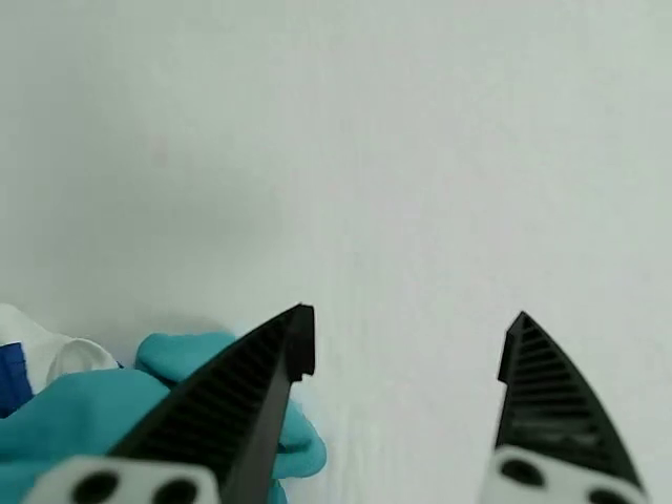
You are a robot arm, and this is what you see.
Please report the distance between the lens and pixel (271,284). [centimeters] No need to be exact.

28 centimeters

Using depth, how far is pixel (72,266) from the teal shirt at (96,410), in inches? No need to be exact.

5 inches

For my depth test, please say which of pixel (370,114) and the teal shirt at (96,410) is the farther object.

Pixel (370,114)

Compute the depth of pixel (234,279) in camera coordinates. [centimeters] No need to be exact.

28 centimeters

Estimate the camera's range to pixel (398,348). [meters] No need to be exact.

0.26 meters

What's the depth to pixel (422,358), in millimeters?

260 millimeters

